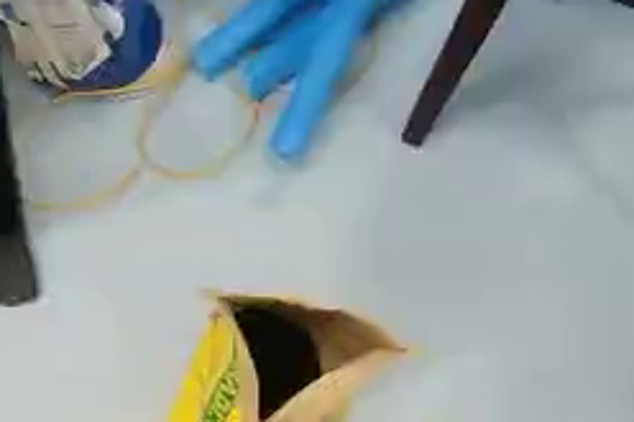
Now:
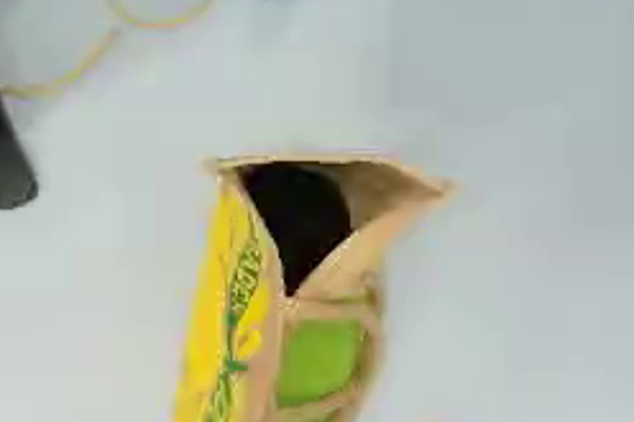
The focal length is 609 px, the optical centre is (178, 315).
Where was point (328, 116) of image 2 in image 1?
[312, 278]
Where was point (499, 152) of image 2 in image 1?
[458, 336]
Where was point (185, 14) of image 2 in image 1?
[201, 171]
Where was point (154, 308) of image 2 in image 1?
out of view
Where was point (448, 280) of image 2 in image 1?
out of view
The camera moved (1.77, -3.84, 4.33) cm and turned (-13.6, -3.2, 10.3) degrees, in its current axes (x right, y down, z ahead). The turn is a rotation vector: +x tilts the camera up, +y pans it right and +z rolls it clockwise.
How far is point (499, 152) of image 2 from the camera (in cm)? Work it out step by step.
Same point in image 1: (458, 336)
Lens distortion: small
With the camera's turn undone = (458, 336) rotated by (13.6, 3.2, -10.3) degrees = (496, 132)
Shift in y = 132 - 152 = -20 px
Pixels from centre = 132 - 315 = -183 px
Depth = (focal length · move down - pixels from centre · move ahead) / shift = (609 · (-3.84) - (-183) · 4.33) / (-20) = (-2338.56 - (-792.39)) / (-20) = -1546.17 / (-20) = 77.3 cm
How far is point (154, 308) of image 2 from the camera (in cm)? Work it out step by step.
Same point in image 1: out of view, so can't triangulate
Depth ≈ 87.5 cm
